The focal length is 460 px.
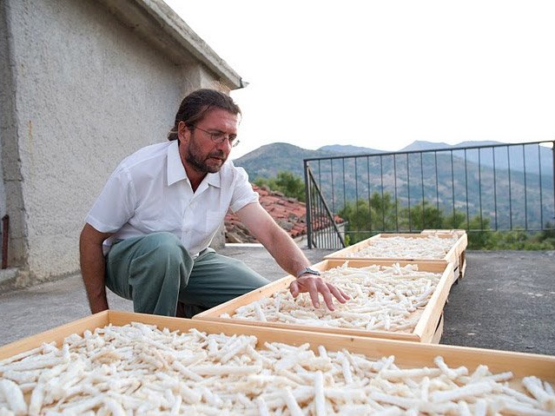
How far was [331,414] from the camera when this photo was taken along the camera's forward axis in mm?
878

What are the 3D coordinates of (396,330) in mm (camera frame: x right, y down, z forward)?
(371, 381, 1425)

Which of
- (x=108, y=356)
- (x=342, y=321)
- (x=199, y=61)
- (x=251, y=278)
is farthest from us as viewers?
(x=199, y=61)

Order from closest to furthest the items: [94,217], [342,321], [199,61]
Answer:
[342,321] < [94,217] < [199,61]

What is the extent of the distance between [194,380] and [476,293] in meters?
2.67

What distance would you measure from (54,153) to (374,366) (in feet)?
11.9

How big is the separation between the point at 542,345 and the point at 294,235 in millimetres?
5307

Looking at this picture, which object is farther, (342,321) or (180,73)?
(180,73)

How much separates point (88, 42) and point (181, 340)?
12.7ft

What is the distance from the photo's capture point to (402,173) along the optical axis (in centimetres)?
4716

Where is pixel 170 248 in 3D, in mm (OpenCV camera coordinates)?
(-412, 158, 1763)

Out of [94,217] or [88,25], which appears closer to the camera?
[94,217]

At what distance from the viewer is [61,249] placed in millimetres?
3920

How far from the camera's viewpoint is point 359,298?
1.83 meters

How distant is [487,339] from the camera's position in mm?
2276

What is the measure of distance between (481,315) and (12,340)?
256cm

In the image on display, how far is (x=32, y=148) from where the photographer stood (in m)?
3.67

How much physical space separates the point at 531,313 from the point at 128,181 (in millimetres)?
2340

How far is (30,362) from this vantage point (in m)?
1.17

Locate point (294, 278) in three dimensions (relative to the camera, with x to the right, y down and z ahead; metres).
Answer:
(0.08, 0.34, 2.18)

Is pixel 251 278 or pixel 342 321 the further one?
pixel 251 278

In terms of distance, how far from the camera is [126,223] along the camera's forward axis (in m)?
2.01

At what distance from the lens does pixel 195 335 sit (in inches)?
52.8
